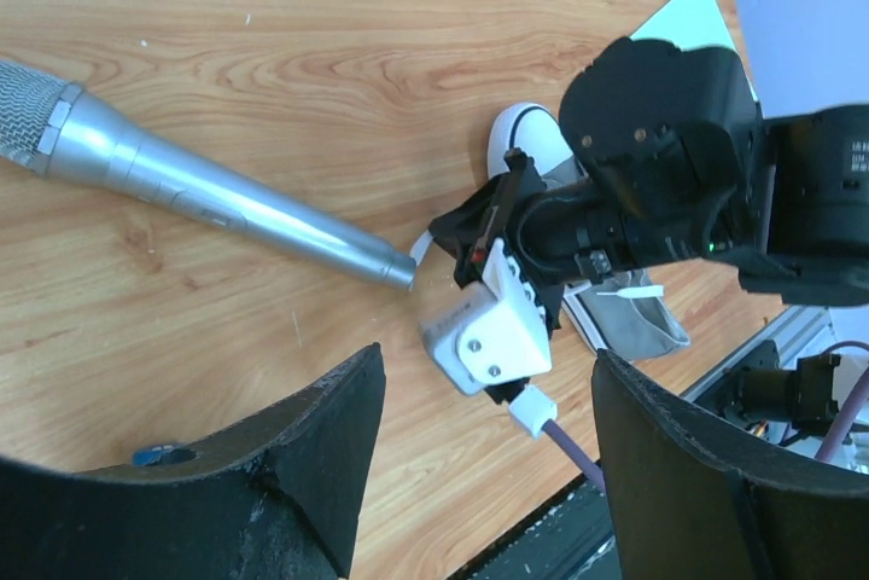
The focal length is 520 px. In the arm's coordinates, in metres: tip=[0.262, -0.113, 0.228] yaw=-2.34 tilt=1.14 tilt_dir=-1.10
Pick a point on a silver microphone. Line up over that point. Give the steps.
Silver microphone: at (44, 123)
Where the gripper would land: (284, 361)
Gap right in the picture ≈ -0.124 m
Gap up in the picture ≈ 0.102 m
Picture right, in the arm's axes = (cos(yaw), sin(yaw)) = (cos(-2.34), sin(-2.34)) = (-0.696, -0.718)
Picture up, in the arm's axes = (-sin(yaw), cos(yaw)) = (0.718, -0.696)
Move = gap right * picture right + gap up * picture up = -0.124 * (-0.696, -0.718) + 0.102 * (0.718, -0.696) = (0.160, 0.018) m
New position = tip + move = (0.262, -0.113) + (0.160, 0.018) = (0.422, -0.095) m
Distance to move = sqrt(0.160^2 + 0.018^2) = 0.161 m
Already lined up (within 0.02 m)? 0.161 >= 0.02, so no
